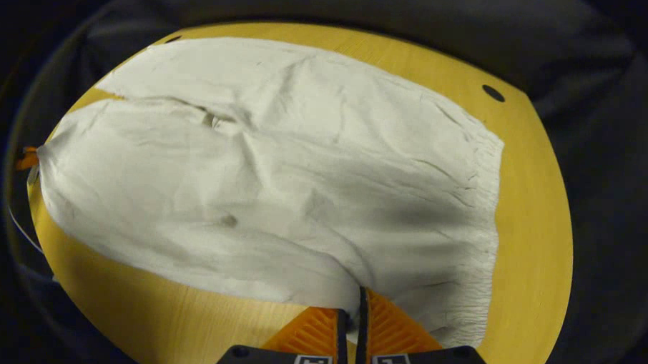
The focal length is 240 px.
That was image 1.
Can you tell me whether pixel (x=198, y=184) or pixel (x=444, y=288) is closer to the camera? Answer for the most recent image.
Pixel (x=444, y=288).
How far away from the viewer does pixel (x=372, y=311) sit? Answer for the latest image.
Roughly 10.0 centimetres.
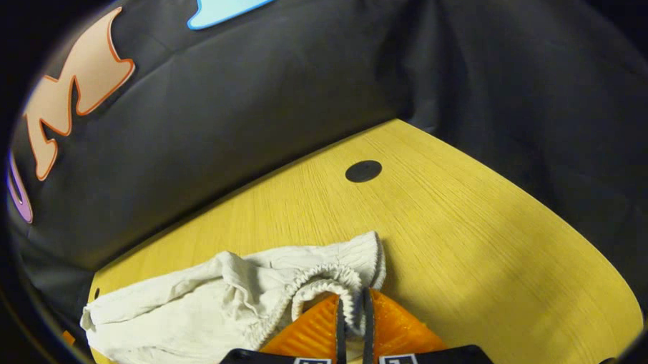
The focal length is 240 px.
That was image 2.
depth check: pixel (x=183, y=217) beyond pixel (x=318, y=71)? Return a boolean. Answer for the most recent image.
True
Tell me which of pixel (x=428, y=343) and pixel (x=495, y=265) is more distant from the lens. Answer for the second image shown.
Pixel (x=495, y=265).
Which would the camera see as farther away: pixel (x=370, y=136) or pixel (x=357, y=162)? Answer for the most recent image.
Pixel (x=370, y=136).
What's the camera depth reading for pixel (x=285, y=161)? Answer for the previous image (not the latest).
Roughly 18.6 centimetres.
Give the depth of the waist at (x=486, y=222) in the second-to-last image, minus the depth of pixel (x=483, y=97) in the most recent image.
-25.1 centimetres.
